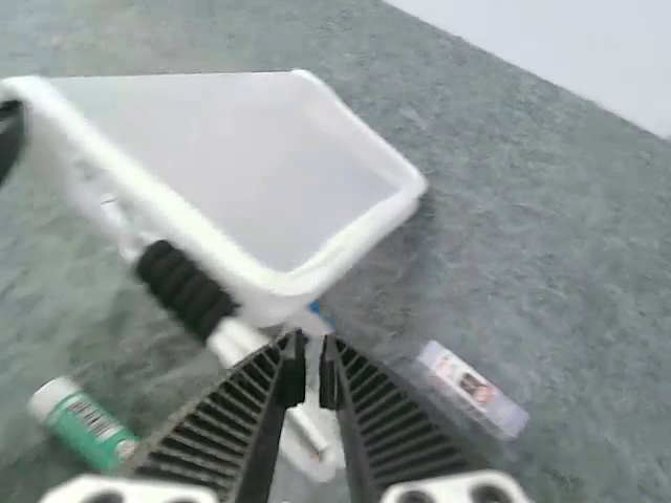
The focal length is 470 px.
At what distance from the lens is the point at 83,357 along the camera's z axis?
0.245m

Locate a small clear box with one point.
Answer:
[466, 386]

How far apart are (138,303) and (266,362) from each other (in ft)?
0.562

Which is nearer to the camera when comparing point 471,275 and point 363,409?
point 363,409

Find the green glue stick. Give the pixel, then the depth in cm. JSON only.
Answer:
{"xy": [80, 424], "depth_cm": 21.9}

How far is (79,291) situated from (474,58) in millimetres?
429

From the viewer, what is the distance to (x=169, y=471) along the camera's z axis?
8.0cm

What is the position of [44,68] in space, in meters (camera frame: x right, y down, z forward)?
(-0.257, -0.158, 0.405)

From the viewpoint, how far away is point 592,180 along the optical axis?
0.407m

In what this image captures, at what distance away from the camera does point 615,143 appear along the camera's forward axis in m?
0.441

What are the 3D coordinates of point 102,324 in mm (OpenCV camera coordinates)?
(-129, 39, 254)

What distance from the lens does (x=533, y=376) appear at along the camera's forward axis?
0.259 meters

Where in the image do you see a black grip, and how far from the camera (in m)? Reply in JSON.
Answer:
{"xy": [189, 292], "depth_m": 0.177}

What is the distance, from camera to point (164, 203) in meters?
0.187

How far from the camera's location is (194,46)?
1.488 feet

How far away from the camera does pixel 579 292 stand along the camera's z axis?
306mm

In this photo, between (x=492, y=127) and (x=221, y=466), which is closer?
(x=221, y=466)

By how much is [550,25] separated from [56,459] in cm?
53.4

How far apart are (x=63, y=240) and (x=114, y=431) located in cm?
12.1

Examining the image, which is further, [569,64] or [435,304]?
[569,64]
